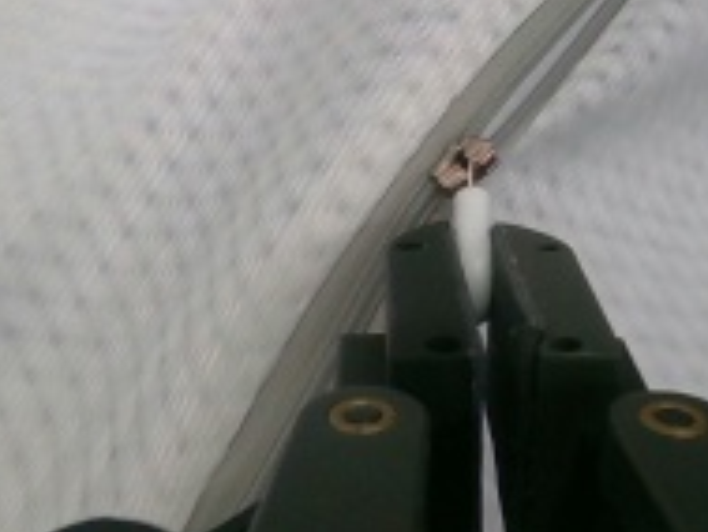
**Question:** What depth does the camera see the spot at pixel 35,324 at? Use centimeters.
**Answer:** 14.4 cm.

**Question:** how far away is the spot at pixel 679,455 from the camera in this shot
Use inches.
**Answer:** 2.6 in.

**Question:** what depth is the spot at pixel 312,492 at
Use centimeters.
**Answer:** 6.5 cm.

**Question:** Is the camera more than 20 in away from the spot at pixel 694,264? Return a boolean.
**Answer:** False

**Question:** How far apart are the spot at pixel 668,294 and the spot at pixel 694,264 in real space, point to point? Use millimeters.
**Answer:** 10 mm.

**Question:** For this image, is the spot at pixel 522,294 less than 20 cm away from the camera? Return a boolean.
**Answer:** True

